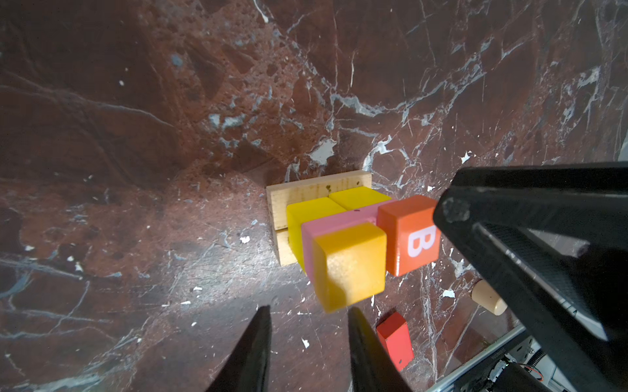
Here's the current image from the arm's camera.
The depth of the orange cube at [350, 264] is 0.092 m.
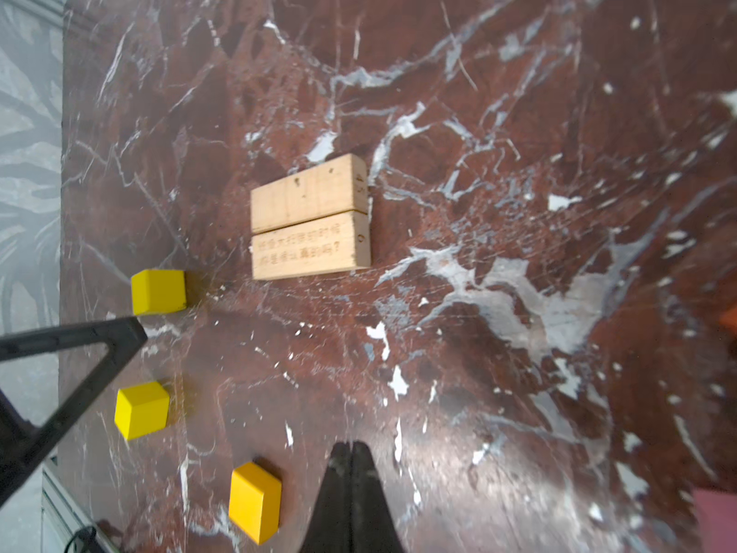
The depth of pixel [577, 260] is 0.114 m.
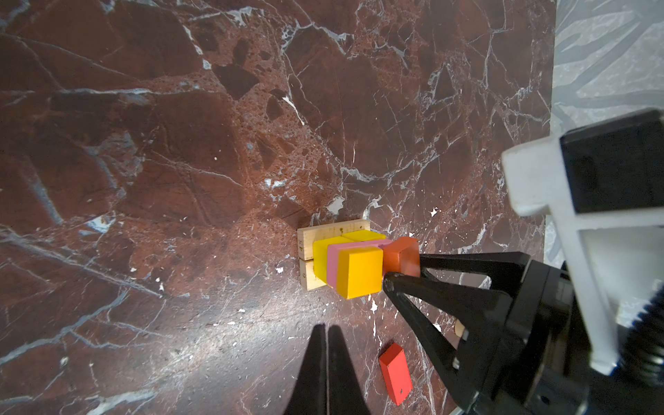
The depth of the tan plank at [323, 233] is 0.212 m.
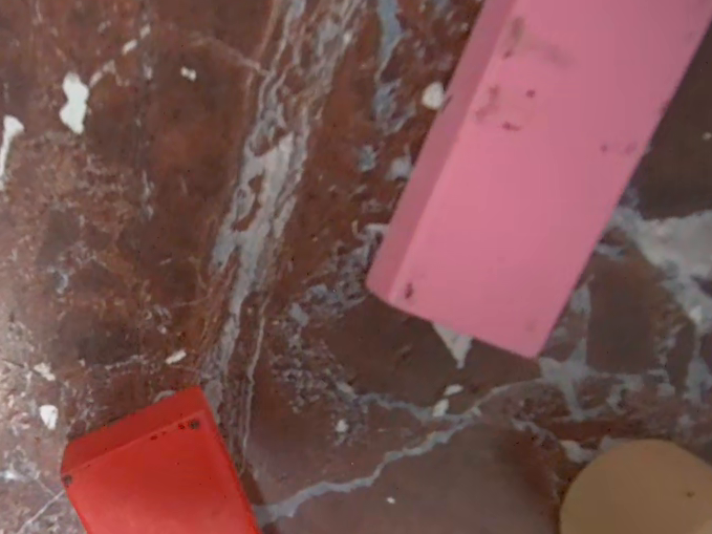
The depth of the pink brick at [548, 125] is 0.127 m.
